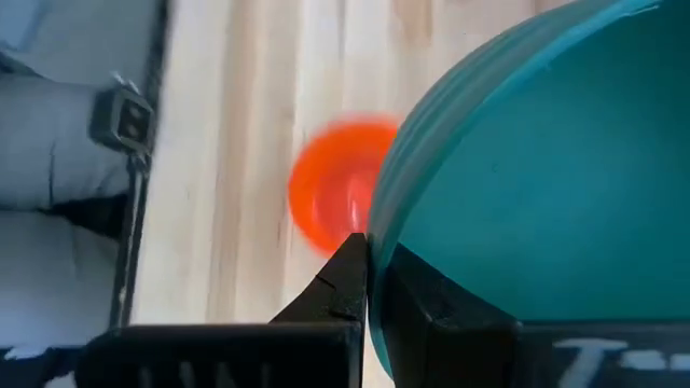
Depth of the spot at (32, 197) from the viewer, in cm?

59.6 cm.

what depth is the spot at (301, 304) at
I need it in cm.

6.5 cm.

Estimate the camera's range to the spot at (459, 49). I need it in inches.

13.2 in.

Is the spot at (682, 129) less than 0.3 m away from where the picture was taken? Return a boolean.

True

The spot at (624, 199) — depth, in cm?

14.3 cm.

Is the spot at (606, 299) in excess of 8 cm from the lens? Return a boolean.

True

